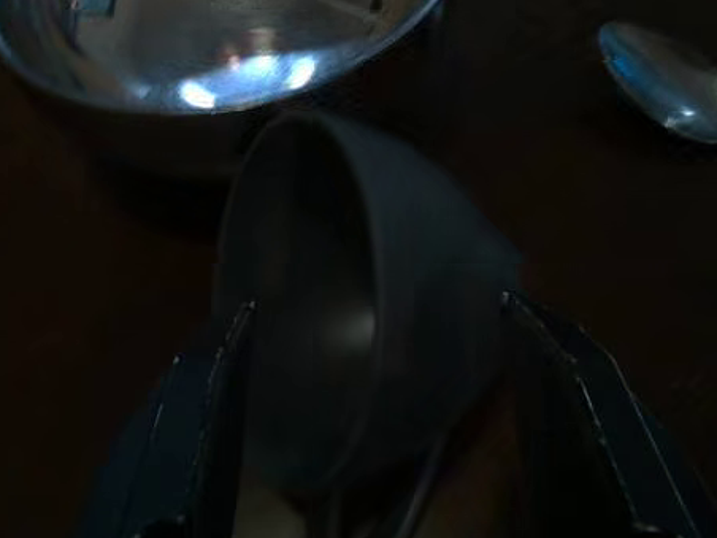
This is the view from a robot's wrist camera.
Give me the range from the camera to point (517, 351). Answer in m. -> approximately 0.104 meters
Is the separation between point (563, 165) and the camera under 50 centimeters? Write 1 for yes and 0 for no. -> 1
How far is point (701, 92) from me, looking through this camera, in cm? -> approximately 22.4 centimeters
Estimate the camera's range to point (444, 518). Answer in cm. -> approximately 16.5 centimeters
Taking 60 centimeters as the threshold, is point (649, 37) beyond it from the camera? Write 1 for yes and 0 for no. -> 0
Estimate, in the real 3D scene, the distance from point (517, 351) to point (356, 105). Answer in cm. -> approximately 10.8 centimeters
